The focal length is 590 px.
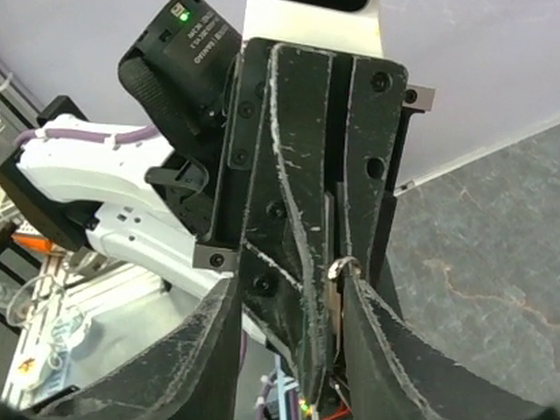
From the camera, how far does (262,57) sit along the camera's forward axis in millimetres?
219

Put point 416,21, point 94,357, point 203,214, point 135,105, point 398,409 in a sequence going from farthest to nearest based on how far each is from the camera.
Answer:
1. point 94,357
2. point 135,105
3. point 416,21
4. point 203,214
5. point 398,409

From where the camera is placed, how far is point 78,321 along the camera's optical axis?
35.76 inches

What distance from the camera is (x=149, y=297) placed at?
2.890 ft

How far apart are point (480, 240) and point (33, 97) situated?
1.838 ft

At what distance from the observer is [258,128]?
22.4 cm

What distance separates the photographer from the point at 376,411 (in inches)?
3.95

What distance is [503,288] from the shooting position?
0.602 meters

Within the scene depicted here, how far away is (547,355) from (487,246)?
0.491 feet

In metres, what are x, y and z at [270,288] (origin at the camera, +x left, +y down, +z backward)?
(0.003, 0.029, -0.216)

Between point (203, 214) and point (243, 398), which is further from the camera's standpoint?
point (243, 398)

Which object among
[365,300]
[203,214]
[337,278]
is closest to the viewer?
[365,300]

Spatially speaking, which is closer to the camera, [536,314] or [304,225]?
[304,225]

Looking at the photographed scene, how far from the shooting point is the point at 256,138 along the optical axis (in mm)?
224

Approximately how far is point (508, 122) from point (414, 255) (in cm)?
23.9

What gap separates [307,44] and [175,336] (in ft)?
0.514

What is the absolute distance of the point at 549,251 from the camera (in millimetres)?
604

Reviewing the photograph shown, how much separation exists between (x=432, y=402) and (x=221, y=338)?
0.054m

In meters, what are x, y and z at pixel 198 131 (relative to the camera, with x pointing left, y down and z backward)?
(0.043, -0.042, -0.318)

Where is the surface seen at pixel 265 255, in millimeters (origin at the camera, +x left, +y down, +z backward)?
(5, 17, -219)

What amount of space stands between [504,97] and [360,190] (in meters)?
0.638

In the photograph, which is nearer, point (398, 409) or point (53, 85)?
point (398, 409)

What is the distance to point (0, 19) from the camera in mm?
667
